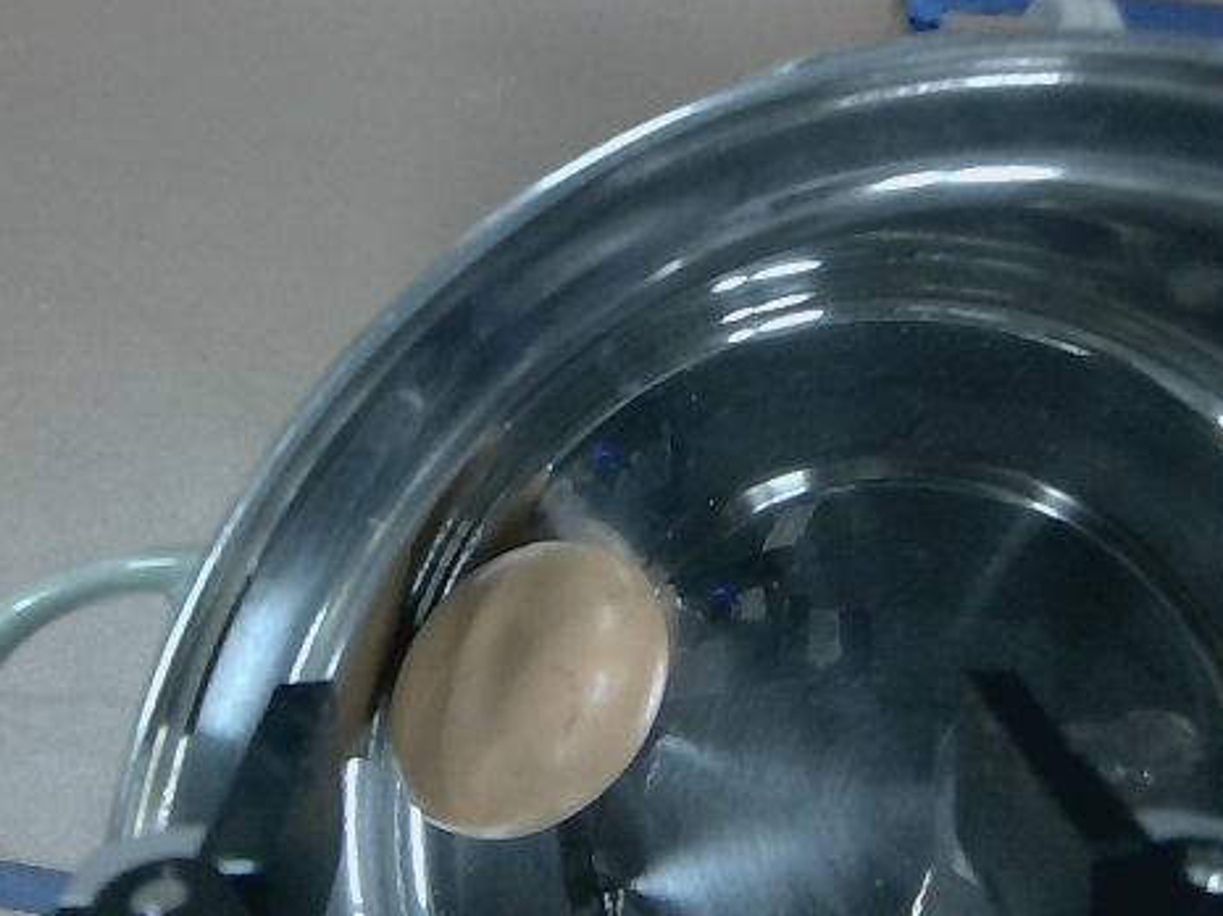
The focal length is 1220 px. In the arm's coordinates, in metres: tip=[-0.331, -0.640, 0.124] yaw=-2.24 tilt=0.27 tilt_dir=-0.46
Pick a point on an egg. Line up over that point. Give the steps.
Egg: pixel (529, 683)
Going straight down, the gripper lands at: (635, 670)
Offset right in the picture ≈ -0.018 m
Offset up in the picture ≈ -0.001 m
Picture right, in the arm's axes = (cos(yaw), sin(yaw)) = (cos(-2.24), sin(-2.24)) = (-0.620, -0.784)
Picture up, in the arm's axes = (-sin(yaw), cos(yaw)) = (0.784, -0.620)
Move = offset right · picture right + offset up · picture up = -0.018 · (-0.620, -0.784) + (-0.001) · (0.784, -0.620) = (0.010, 0.015) m
Goal = tip + move = (-0.331, -0.640) + (0.010, 0.015) = (-0.321, -0.625) m
Distance to move = √(0.010² + 0.015²) = 0.018 m
Already lined up (within 0.02 m)? 0.018 < 0.02, so yes
